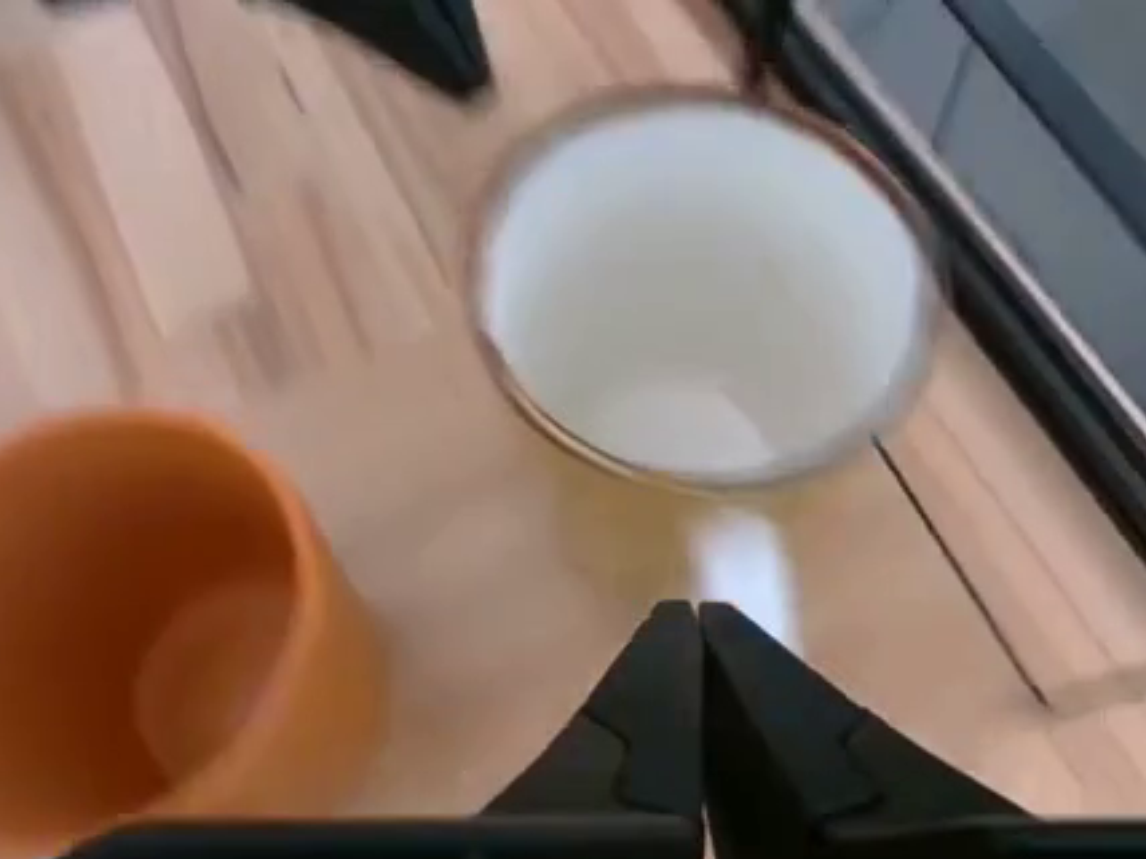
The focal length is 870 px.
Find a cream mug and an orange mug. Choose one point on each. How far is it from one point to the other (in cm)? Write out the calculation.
Cream mug: at (700, 282), depth: about 18.5 cm
Orange mug: at (84, 630), depth: about 22.1 cm
Difference across the image: about 17.4 cm
Depth difference = 22.1 - 18.5 = 3.6 cm
Straight-line distance = sqrt(difference across the image^2 + depth difference^2) = sqrt(17.4^2 + 3.6^2) = 17.8 cm
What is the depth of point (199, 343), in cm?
33.8
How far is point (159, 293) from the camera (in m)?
0.346
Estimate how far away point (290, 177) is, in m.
0.367
